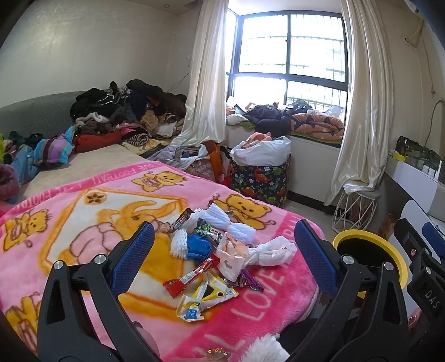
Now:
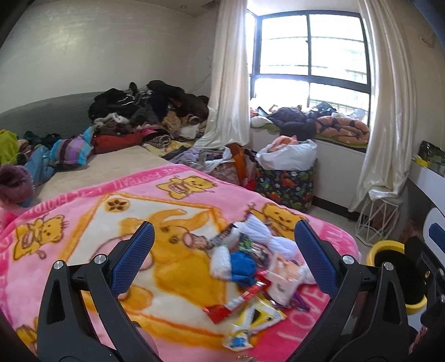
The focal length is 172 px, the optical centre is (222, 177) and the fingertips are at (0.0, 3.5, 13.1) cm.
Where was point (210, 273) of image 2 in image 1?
[171, 253]
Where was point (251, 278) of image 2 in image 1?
[206, 258]
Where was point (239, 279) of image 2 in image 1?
[194, 257]
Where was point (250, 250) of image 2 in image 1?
[207, 233]
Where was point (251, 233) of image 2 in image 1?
[211, 220]
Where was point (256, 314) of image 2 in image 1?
[208, 289]
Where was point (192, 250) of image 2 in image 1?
[157, 234]
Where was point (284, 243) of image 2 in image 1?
[241, 228]
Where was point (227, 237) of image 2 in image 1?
[186, 222]
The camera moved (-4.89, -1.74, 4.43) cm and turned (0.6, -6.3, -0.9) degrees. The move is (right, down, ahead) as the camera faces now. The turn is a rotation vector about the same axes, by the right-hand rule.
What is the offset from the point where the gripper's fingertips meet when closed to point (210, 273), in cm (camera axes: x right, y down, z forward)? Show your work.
Match in image 1: (171, 253)
Lens distortion: too large to triangulate
Estimated depth ≈ 26.2 cm
Right of the camera ≈ -2.0 cm
Down from the camera ≈ 16.7 cm
From the fingertips = (right, down, depth) - fingertips = (-2.0, 16.7, 26.2) - (0.0, 3.5, 13.1) = (-2.0, 13.2, 13.1) cm
Would the fingertips close on that exact spot? no
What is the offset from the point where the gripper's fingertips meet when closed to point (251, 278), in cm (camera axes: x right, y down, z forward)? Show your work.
Match in image 1: (206, 258)
Lens distortion: too large to triangulate
Estimated depth ≈ 25.6 cm
Right of the camera ≈ 4.9 cm
Down from the camera ≈ 17.6 cm
From the fingertips = (right, down, depth) - fingertips = (4.9, 17.6, 25.6) - (0.0, 3.5, 13.1) = (4.9, 14.1, 12.5) cm
Would the fingertips close on that exact spot? no
